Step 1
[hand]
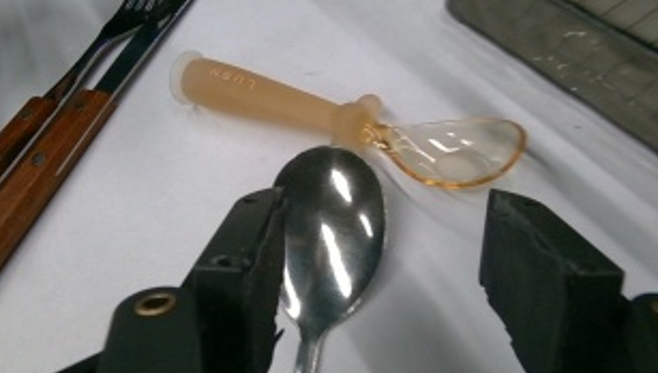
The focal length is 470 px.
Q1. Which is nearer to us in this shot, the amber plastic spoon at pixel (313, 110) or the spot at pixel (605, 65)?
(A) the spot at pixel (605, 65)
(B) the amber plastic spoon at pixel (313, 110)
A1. A

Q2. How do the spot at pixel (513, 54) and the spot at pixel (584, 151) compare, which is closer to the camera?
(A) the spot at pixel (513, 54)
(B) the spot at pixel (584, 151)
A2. B

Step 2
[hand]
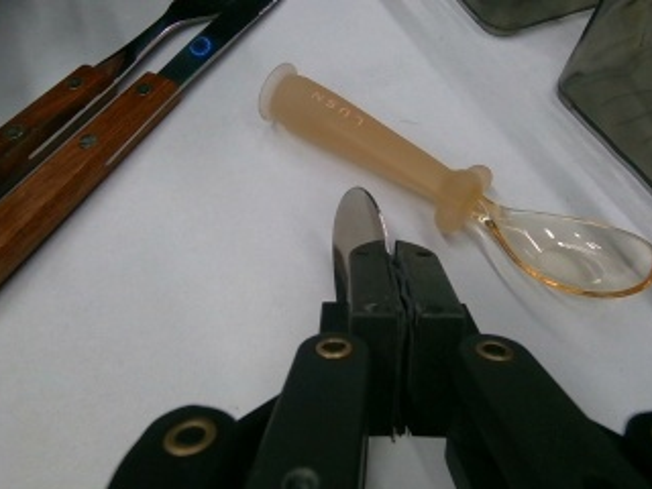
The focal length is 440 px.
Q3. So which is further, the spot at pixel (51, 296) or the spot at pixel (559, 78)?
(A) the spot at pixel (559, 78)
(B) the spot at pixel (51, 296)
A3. A

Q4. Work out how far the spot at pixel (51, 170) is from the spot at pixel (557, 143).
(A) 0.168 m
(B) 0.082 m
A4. A

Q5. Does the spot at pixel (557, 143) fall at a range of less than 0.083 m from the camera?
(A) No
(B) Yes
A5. A

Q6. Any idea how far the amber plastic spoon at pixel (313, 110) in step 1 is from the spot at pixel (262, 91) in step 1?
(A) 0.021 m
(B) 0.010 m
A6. A

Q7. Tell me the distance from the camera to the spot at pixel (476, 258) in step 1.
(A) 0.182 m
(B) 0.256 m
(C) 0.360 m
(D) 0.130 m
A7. D

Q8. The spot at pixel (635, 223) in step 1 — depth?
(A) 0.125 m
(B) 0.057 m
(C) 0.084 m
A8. A

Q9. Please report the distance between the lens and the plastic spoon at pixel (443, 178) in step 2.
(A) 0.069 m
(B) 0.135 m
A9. B

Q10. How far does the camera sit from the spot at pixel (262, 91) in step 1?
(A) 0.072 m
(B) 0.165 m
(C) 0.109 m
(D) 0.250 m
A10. B

